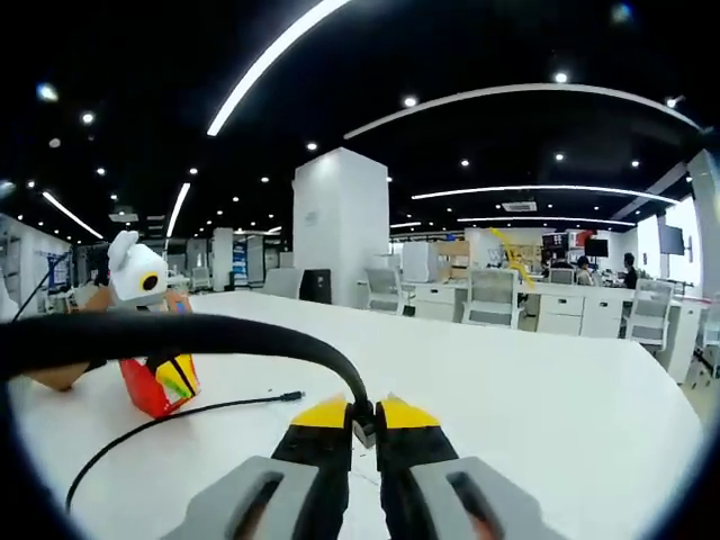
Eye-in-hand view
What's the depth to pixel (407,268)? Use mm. 2330 mm
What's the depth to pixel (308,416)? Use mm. 85 mm
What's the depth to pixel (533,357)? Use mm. 411 mm
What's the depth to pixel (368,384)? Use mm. 370 mm
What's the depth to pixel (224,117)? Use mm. 1695 mm
